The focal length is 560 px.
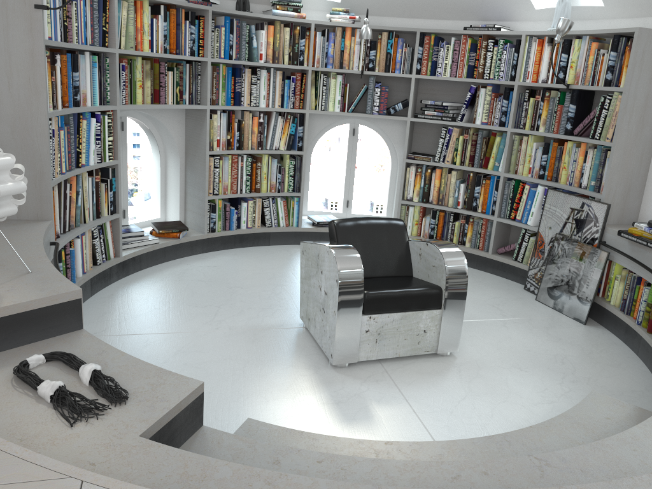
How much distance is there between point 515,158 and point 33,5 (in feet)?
12.1

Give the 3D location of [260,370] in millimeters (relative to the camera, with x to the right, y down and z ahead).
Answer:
(-358, 785, 3093)

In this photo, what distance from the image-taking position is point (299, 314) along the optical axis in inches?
152

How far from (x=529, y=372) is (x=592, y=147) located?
6.19ft

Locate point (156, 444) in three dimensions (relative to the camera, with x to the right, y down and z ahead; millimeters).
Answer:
(-489, 624, 1626)

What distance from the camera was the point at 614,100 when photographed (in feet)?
13.0

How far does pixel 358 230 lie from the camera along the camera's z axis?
3605 mm

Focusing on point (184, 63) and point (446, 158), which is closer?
point (184, 63)

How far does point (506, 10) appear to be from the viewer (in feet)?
15.8

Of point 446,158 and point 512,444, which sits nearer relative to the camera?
point 512,444

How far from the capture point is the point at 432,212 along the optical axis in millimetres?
5301

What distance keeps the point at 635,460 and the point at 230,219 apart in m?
3.79

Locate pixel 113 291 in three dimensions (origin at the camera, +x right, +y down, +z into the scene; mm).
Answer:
(-1510, 456, 4001)

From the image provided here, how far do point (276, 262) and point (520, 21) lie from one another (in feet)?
9.73

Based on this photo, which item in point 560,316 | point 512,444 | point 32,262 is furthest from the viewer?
point 560,316

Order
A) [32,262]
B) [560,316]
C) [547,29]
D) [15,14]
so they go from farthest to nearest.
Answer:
[547,29] > [560,316] > [15,14] > [32,262]

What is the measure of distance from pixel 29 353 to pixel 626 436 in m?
2.25

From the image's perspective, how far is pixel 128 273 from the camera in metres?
4.32

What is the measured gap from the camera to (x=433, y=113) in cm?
511

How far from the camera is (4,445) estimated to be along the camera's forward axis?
131 cm

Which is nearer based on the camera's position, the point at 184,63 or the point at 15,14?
the point at 15,14

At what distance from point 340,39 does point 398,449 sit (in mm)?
3797

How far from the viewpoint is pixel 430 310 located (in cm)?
328
